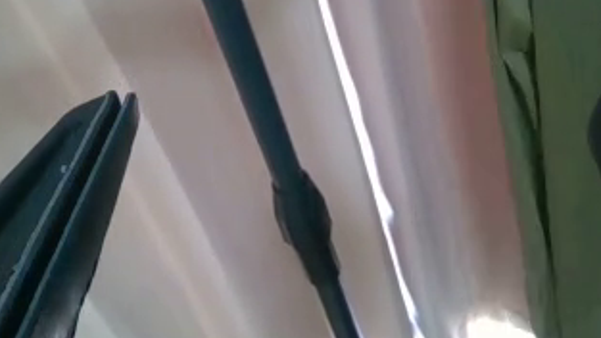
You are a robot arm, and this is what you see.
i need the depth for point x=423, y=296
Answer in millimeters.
965 millimeters or so.
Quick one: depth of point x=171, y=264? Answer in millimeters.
Roughly 871 millimeters from the viewpoint.
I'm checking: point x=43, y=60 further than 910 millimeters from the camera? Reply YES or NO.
NO
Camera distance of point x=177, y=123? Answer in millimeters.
718 millimeters or so.
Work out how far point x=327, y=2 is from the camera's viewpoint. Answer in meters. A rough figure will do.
It's roughly 0.64 meters from the lens.
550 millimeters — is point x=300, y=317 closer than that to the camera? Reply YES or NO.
NO
